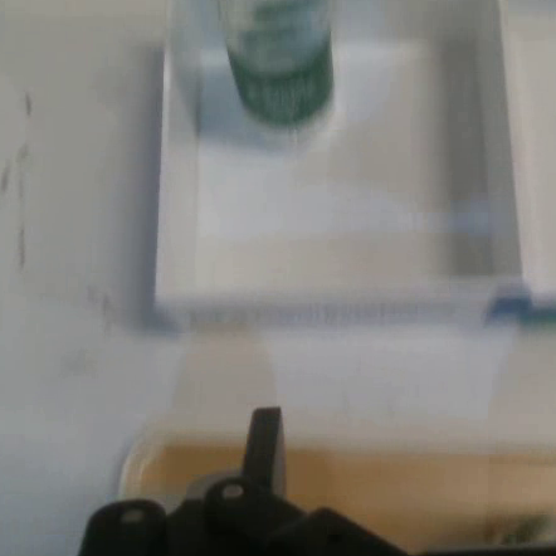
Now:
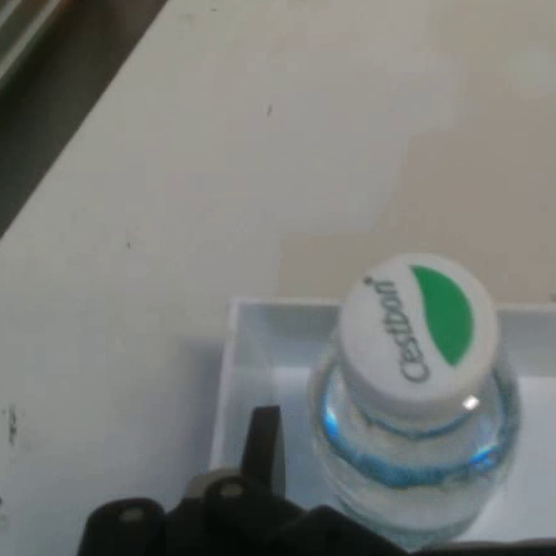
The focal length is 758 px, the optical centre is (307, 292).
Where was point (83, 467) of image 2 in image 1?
[70, 130]
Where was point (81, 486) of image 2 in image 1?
[70, 141]
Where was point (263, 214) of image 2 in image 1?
out of view
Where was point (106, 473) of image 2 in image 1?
[85, 132]
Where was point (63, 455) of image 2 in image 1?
[55, 124]
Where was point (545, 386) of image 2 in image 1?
[365, 63]
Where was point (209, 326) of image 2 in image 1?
[145, 40]
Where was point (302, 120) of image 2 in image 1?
out of view
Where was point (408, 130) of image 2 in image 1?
out of view
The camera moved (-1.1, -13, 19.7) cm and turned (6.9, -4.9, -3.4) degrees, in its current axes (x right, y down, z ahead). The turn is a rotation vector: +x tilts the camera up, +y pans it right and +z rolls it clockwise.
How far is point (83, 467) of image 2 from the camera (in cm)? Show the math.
In image 1: (70, 130)
Lens distortion: small
Corrected for the turn = (70, 130) rotated by (-6.9, 4.9, 3.4) degrees = (150, 215)
Parallax in y = 215 − 467 = -252 px
Pixels from centre = 215 − 292 = -77 px
Depth = (focal length × move down − pixels from centre × move ahead) / parallax = (758 × (-13) − (-77) × 19.7) / (-252) = (-9854 − (-1516.9)) / (-252) = -8337.1 / (-252) = 33.1 cm
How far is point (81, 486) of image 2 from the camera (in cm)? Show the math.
In image 1: (70, 141)
Lens distortion: small
Corrected for the turn = (70, 141) rotated by (-6.9, 4.9, 3.4) degrees = (149, 225)
Parallax in y = 225 − 486 = -261 px
Pixels from centre = 225 − 292 = -67 px
Depth = (focal length × move down − pixels from centre × move ahead) / parallax = (758 × (-13) − (-67) × 19.7) / (-261) = (-9854 − (-1319.9)) / (-261) = -8534.1 / (-261) = 32.7 cm
